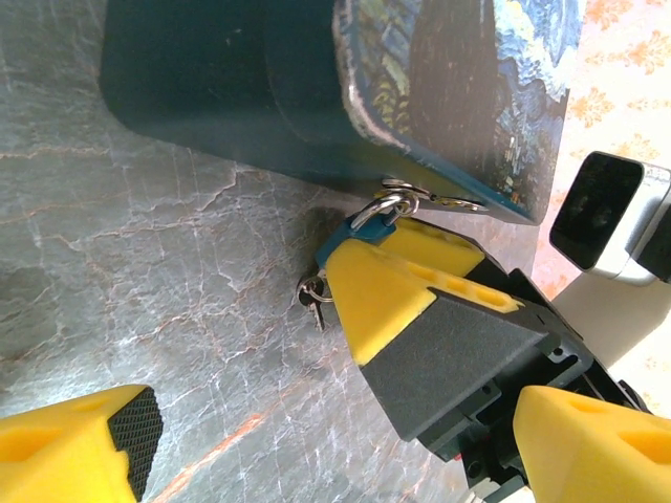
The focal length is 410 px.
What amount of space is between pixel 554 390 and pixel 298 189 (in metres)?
0.111

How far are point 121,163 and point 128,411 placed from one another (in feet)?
0.201

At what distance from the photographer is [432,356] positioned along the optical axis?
0.415 ft

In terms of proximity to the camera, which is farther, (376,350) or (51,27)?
(376,350)

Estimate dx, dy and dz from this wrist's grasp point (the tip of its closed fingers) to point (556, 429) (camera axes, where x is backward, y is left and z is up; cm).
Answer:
(1.6, -4.2, 0.1)

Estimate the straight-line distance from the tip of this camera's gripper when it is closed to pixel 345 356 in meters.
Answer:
0.118

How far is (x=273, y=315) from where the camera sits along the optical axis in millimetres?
161

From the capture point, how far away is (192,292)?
0.130 metres

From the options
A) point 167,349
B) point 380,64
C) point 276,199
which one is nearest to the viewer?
point 380,64

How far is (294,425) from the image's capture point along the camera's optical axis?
183mm

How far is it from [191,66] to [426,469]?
0.354 m

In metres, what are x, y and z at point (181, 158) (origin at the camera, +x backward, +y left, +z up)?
(-0.119, 0.043, 0.027)

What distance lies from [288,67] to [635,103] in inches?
27.52

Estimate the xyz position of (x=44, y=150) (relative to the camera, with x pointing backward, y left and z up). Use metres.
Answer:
(-0.092, 0.064, 0.023)

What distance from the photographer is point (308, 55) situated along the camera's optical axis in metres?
0.062

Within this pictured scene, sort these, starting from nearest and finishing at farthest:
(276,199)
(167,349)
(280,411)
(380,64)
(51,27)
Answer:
(380,64) → (51,27) → (167,349) → (276,199) → (280,411)

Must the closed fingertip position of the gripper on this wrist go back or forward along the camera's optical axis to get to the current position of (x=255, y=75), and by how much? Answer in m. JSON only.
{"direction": "back", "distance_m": 0.024}

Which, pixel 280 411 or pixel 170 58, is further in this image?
pixel 280 411

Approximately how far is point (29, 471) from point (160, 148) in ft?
0.269

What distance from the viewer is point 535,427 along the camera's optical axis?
0.280 feet

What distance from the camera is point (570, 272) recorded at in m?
0.594

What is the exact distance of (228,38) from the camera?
0.236 ft

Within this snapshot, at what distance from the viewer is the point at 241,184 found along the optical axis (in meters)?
0.139

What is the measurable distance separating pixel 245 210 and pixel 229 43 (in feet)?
0.244

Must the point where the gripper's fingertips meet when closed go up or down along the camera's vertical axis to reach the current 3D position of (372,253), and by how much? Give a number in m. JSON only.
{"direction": "up", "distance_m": 0.035}

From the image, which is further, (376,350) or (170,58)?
(376,350)

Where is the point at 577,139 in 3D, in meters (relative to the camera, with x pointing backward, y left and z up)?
(-0.616, -0.372, 0.170)
